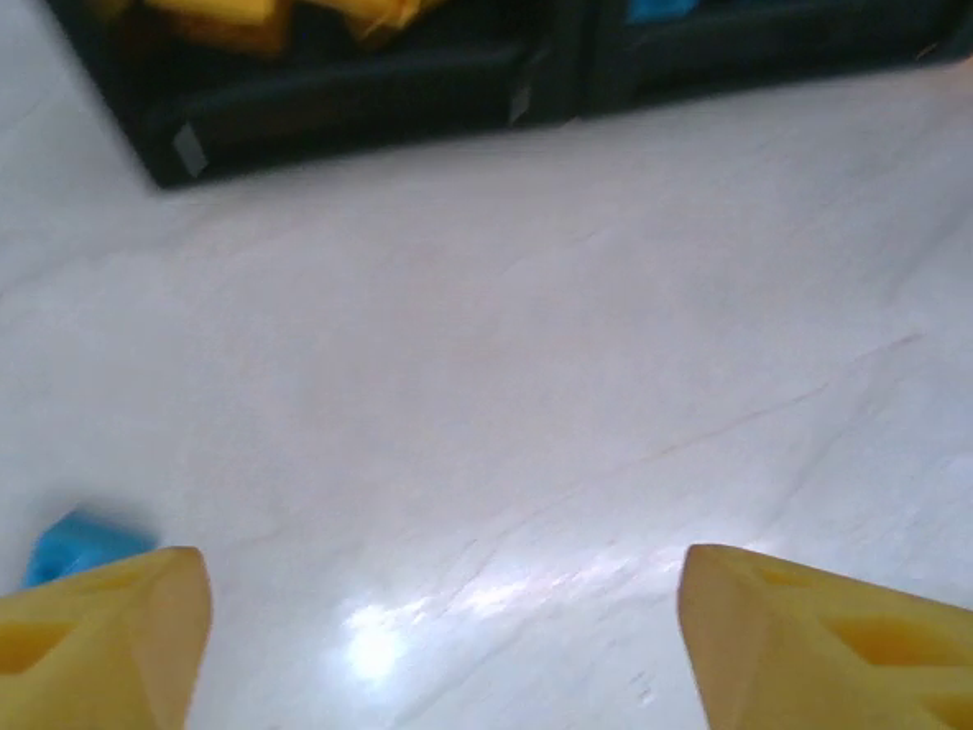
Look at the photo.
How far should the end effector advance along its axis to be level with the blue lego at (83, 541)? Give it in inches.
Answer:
3.4
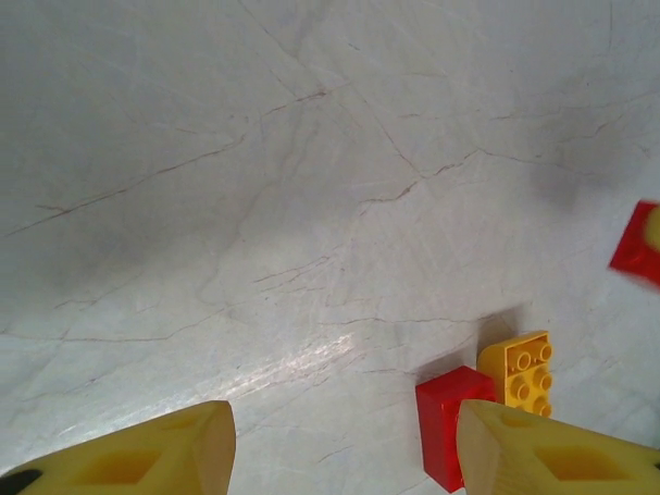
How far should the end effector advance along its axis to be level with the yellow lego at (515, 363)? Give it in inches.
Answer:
3.6
